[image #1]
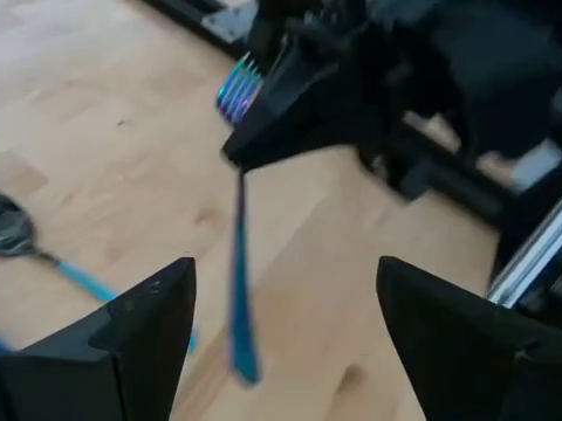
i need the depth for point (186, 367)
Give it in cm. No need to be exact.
26
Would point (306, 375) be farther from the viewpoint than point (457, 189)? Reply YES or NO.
NO
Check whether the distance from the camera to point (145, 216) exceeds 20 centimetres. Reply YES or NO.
YES
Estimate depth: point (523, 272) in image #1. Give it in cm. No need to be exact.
38
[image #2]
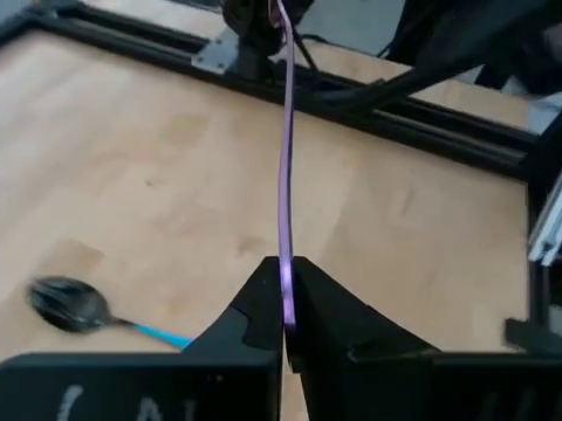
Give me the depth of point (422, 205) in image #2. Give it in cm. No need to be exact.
42
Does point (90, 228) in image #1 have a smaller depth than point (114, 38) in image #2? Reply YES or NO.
YES
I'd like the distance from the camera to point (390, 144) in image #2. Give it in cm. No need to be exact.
47
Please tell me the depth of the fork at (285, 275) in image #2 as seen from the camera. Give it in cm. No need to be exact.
9
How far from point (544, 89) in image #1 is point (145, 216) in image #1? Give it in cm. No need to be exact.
27
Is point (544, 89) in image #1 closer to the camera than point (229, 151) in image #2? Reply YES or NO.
YES
